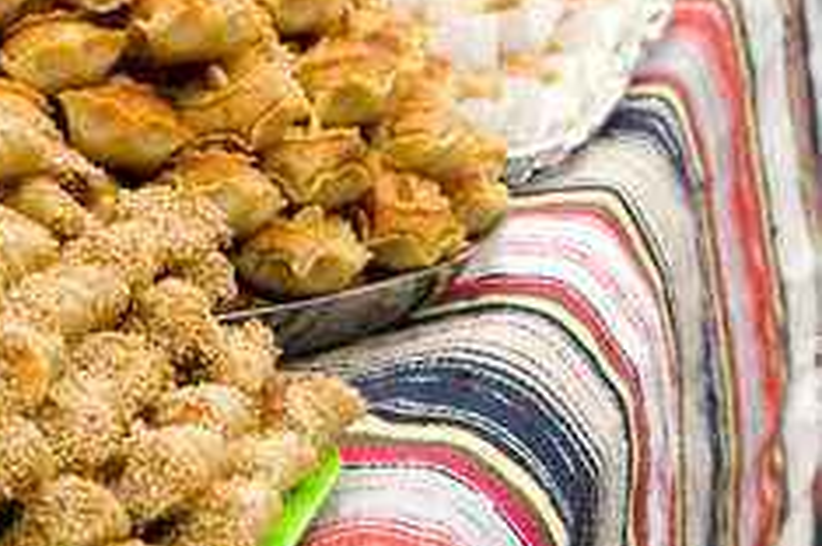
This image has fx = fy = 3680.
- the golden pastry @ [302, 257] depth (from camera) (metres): 1.89
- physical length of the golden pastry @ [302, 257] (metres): 0.07
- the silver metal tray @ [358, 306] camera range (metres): 1.92
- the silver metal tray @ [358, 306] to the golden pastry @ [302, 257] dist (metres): 0.05
